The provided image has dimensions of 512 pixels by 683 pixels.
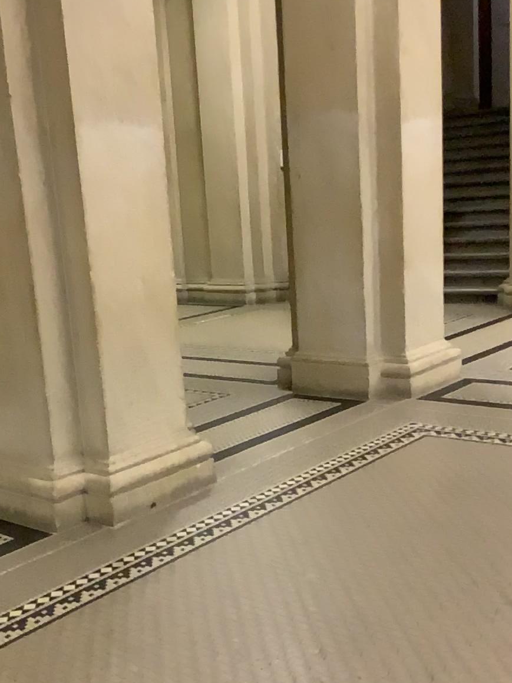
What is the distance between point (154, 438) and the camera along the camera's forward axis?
4388 mm

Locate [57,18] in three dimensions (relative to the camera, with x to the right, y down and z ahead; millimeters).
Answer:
(-823, -1333, 3915)

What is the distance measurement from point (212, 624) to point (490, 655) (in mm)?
902

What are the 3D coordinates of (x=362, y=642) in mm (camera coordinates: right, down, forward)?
(335, 944, 2918)

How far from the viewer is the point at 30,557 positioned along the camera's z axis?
3761 millimetres

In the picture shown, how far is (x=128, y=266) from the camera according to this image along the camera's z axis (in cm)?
420

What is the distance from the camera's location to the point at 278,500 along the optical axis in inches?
169

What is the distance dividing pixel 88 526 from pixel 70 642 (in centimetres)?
109

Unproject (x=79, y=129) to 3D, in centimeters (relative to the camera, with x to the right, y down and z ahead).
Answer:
(-75, -89, 397)

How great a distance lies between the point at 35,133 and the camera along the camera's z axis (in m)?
3.92

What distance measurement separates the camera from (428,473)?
14.9 ft

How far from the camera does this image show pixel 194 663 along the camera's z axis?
9.31ft

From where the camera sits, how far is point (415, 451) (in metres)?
4.88

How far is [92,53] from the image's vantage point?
398 centimetres
